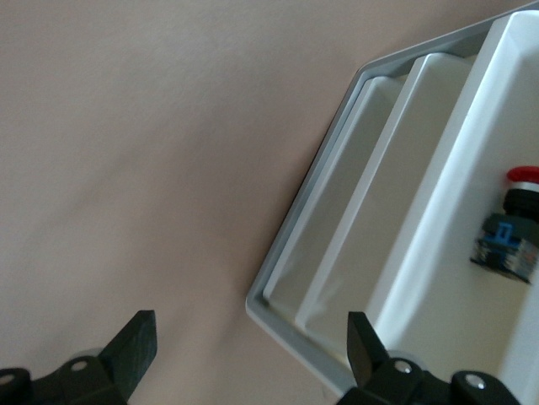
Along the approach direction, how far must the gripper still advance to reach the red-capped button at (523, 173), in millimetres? about 71 millimetres
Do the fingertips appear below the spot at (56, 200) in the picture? yes
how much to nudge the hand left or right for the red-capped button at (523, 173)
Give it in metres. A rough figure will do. 0.19 metres to the right
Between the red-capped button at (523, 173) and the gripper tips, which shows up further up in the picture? the red-capped button at (523, 173)
